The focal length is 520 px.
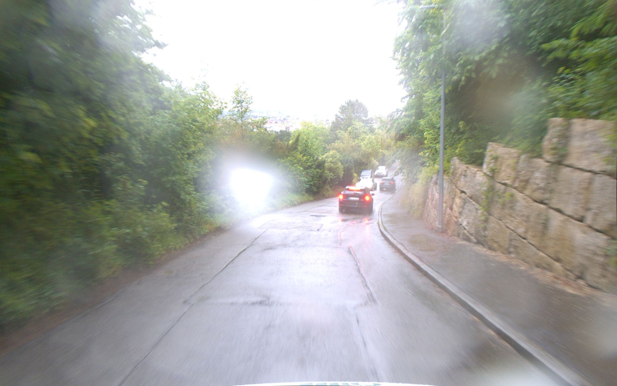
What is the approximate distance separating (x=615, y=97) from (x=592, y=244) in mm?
2021

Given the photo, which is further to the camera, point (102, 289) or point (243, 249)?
point (243, 249)

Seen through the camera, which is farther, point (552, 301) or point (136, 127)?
point (136, 127)

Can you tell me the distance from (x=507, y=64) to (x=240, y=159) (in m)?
13.5

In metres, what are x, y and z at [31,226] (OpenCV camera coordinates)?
(-3.33, 0.41, 6.13)

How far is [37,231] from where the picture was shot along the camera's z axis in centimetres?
617

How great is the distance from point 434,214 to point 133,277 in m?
12.2

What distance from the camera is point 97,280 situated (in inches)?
293

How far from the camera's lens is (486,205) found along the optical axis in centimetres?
1183

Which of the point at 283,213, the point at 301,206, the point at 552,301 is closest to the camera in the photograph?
the point at 552,301

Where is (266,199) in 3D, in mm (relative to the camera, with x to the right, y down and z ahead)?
(-2596, 501, 28373)

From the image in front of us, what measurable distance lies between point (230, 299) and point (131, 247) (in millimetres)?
3292

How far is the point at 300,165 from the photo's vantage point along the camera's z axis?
131ft

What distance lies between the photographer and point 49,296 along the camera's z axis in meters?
6.04

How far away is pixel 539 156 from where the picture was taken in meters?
9.24

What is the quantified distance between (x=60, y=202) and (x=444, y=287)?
6.45 metres

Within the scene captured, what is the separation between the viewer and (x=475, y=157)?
46.4 ft

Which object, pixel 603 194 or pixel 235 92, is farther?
pixel 235 92

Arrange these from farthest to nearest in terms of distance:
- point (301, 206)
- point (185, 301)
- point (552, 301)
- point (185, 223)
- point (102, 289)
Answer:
point (301, 206) > point (185, 223) > point (102, 289) > point (185, 301) > point (552, 301)

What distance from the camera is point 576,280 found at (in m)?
7.39

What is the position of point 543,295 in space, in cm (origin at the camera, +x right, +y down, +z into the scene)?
(292, 127, 659)

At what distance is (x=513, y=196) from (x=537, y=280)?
2.96m

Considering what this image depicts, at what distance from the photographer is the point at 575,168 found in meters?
7.80
